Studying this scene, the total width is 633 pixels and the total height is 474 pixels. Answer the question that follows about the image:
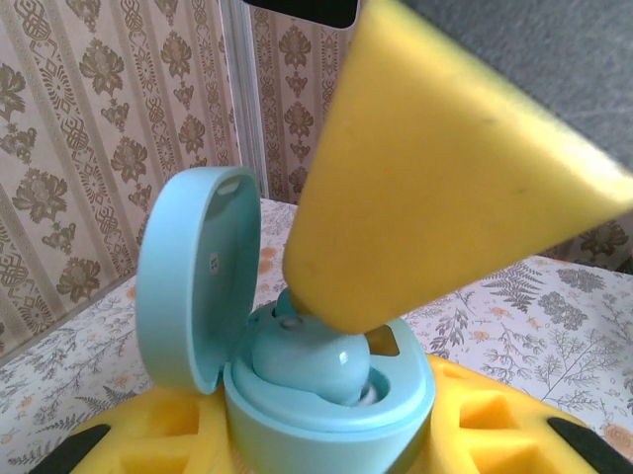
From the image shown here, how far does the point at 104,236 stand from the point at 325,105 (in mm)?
451

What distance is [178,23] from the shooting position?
62.9 centimetres

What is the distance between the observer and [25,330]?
51.4cm

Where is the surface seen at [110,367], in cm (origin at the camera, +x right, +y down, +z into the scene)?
(-24.8, 15.5, 45.3)

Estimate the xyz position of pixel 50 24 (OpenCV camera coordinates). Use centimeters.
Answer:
(-32.9, -26.1, 46.7)

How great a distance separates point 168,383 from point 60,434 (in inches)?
17.22

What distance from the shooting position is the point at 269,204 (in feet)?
2.647

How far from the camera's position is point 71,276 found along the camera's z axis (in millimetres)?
557

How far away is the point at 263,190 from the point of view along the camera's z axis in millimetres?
896

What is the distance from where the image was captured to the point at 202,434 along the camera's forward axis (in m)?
0.057

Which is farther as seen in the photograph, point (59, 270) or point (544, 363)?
point (59, 270)

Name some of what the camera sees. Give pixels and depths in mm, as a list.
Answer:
- charging case (326, 423): 55 mm
- rounded teal earbud (311, 359): 58 mm

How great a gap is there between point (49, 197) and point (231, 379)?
567mm

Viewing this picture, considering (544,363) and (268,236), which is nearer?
(544,363)

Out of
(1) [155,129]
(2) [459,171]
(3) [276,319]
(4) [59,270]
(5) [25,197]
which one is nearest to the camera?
(2) [459,171]

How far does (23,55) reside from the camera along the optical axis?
44.9 centimetres

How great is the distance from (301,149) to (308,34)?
8.67 inches

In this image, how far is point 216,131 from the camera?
2.510 feet
